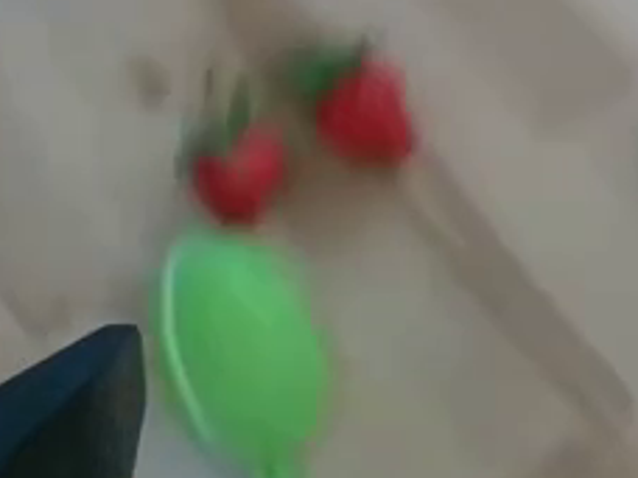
| greater camera distance (pixel (37, 261), pixel (93, 403)) | pixel (37, 261) |
| estimated depth of pixel (300, 462) (centimeters) | 28.8 |
| pixel (93, 403) ↔ pixel (60, 280) distance (centimeters) | 23.3 |
| straight-line distance pixel (566, 129) to pixel (300, 462) (centimeters) | 14.1 |
| camera-to-pixel (605, 166) distance (centimeters) | 30.2 |
| depth reading for pixel (267, 76) (centimeters) | 31.8 |
| lens-to-pixel (60, 280) distance (centimeters) | 31.2 |
| pixel (566, 129) camera distance (centimeters) | 30.6 |
